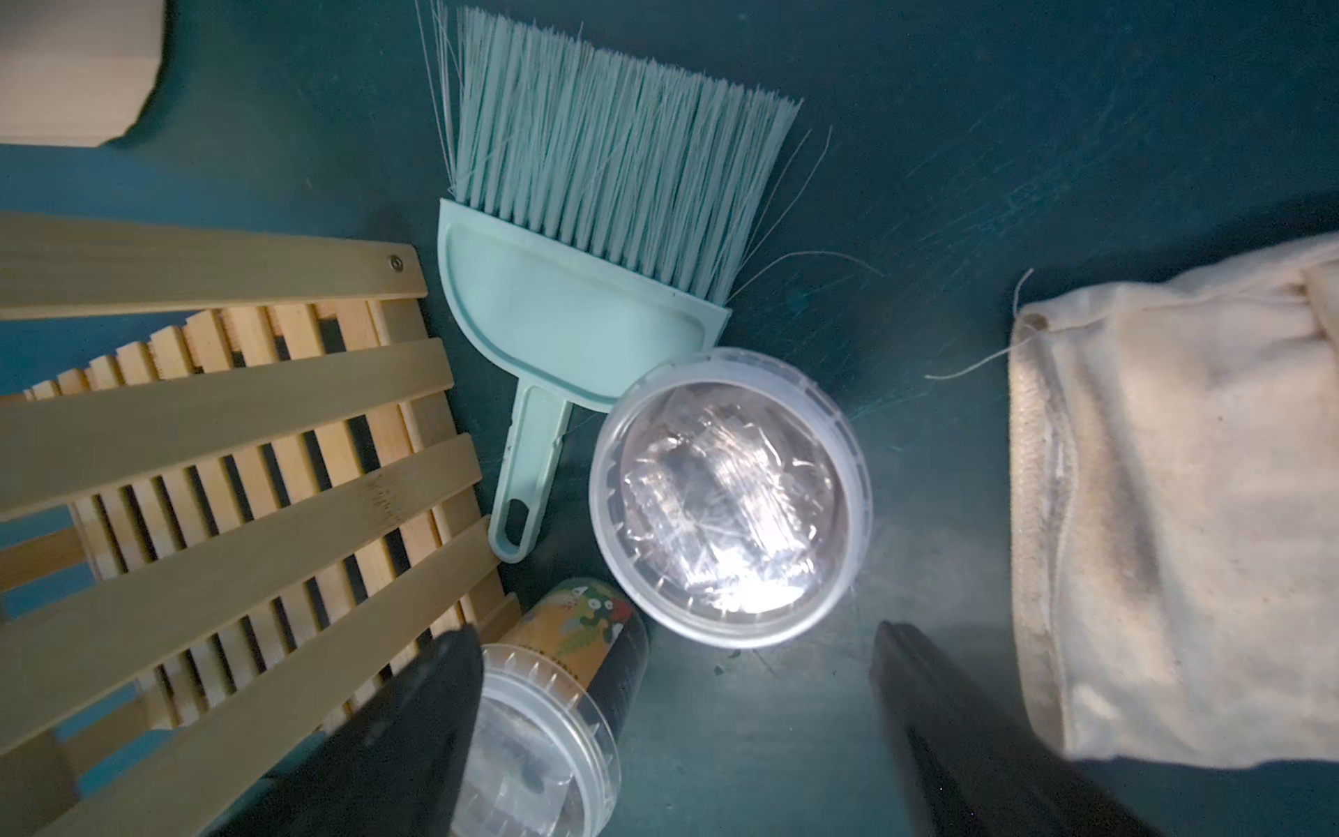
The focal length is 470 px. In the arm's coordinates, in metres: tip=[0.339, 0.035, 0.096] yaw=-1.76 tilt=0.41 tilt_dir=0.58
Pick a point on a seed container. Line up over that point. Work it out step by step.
Seed container: pixel (729, 497)
Where the gripper would land: (702, 589)
Offset right in the image ≈ 0.006 m
Offset up in the image ≈ 0.023 m
Image right, in the arm's axes = (cos(yaw), sin(yaw)) = (cos(-1.76), sin(-1.76)) = (-0.188, -0.982)
Image up, in the arm's axes = (-sin(yaw), cos(yaw)) = (0.982, -0.188)
Move = offset right × image right + offset up × image up = 0.006 × (-0.188, -0.982) + 0.023 × (0.982, -0.188) = (0.021, -0.010) m
New position = tip + move = (0.339, 0.035) + (0.021, -0.010) = (0.360, 0.025) m
Distance to move = √(0.021² + (-0.010)²) = 0.023 m
Lined up before the move (within 0.02 m)? 0.023 ≥ 0.02, so no
